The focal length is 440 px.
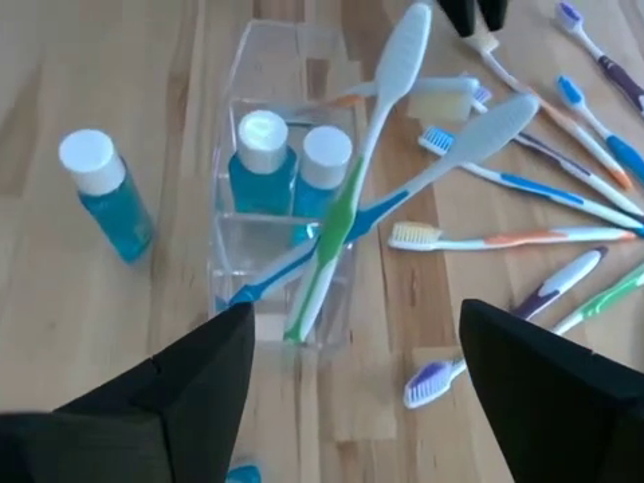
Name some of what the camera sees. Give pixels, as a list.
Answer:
- clear holder [287,255]

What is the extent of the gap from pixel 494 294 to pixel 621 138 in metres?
0.188

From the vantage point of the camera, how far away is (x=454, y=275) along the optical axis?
28.3 centimetres

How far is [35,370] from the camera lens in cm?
23.2

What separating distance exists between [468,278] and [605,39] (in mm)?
290

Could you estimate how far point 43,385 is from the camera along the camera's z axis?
229 mm

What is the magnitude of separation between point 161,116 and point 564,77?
32.1cm

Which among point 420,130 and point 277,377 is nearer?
point 277,377

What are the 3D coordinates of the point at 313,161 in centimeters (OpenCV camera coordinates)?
(-0.4, -3.6, 19.4)

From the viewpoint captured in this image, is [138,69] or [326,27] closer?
[138,69]

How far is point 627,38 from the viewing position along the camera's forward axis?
40.0cm

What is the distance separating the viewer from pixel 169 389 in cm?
6.3

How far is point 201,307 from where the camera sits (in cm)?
25.7

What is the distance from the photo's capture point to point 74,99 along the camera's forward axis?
302 mm

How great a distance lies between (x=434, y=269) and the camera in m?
0.283

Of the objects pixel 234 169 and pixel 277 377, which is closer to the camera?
pixel 234 169

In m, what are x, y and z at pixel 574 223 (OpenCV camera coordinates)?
(0.182, -0.013, 0.309)

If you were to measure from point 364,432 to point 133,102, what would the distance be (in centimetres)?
26.7
